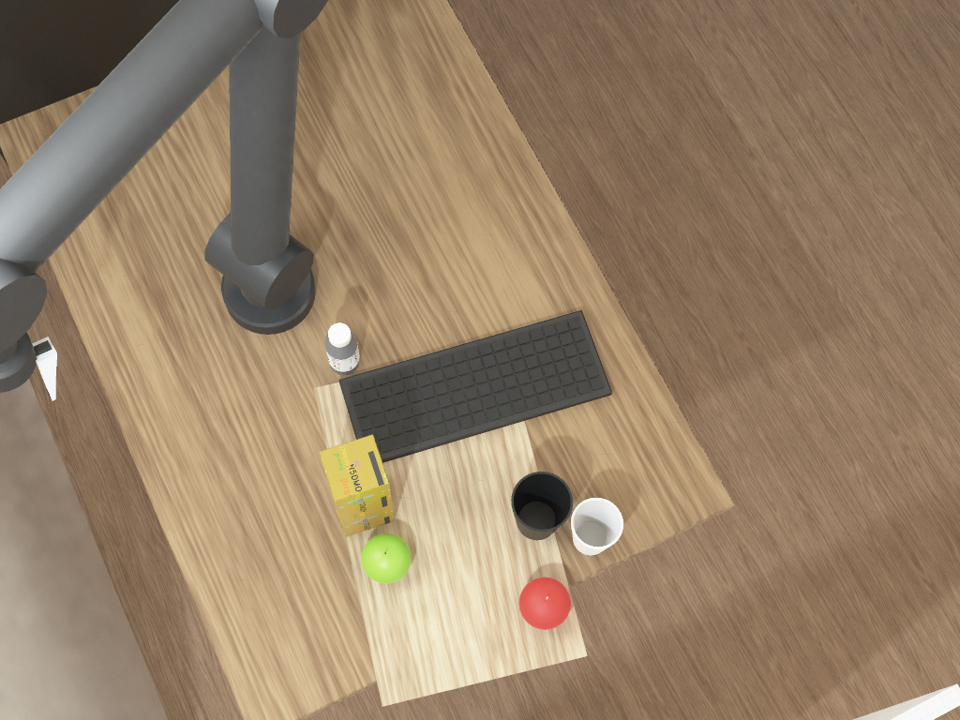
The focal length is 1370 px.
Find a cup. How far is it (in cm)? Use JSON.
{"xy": [595, 525], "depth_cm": 184.5}
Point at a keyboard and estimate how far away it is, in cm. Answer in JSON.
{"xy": [476, 386], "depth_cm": 189.7}
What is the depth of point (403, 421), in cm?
187.3
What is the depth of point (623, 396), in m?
1.91
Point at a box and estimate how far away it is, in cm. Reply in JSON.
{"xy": [358, 485], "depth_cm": 165.5}
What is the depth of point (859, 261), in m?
3.01
